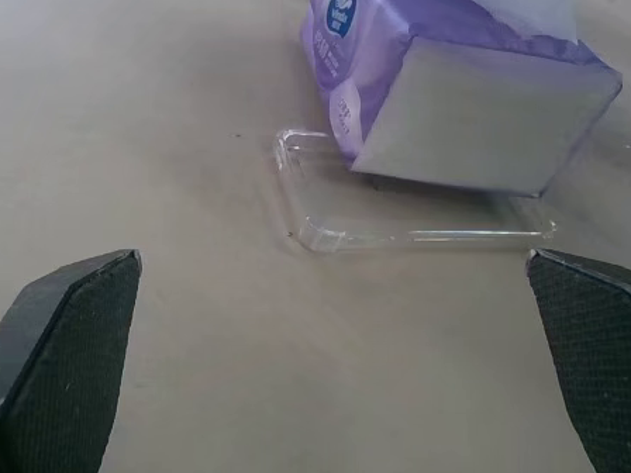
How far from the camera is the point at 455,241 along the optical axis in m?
0.227

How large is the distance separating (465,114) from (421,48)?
0.112 feet

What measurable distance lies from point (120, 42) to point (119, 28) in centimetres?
1.2

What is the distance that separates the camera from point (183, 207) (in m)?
0.183

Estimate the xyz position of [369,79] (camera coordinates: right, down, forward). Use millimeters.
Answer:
(20, -59, 211)

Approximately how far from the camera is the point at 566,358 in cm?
9.0

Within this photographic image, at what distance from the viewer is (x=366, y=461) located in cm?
14.4

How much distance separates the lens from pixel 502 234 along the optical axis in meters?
0.240

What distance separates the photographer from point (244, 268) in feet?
0.571

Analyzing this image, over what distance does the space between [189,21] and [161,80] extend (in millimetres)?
57

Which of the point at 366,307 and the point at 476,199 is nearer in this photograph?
the point at 366,307

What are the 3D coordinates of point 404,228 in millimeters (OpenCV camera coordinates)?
(35, -3, 221)

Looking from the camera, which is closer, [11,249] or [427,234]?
[11,249]

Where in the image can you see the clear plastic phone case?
(396, 221)

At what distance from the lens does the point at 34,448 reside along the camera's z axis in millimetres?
59

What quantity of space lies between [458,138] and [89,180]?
137 mm

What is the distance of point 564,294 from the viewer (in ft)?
0.293

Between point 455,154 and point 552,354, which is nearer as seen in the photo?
point 552,354
